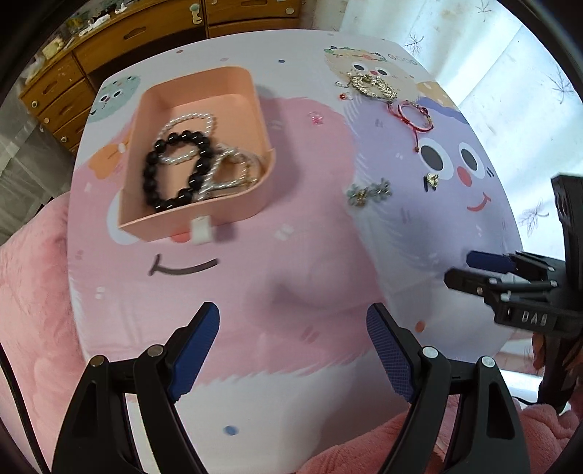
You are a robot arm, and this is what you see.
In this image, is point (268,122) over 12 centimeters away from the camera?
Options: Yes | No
Yes
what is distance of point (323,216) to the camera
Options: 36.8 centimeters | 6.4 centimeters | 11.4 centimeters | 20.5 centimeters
20.5 centimeters
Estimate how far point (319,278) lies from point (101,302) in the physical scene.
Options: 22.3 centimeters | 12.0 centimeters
22.3 centimeters
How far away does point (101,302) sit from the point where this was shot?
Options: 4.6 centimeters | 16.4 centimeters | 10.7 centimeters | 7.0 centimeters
16.4 centimeters
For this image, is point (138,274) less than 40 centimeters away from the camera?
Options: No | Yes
Yes
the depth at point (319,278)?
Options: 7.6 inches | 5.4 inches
7.6 inches
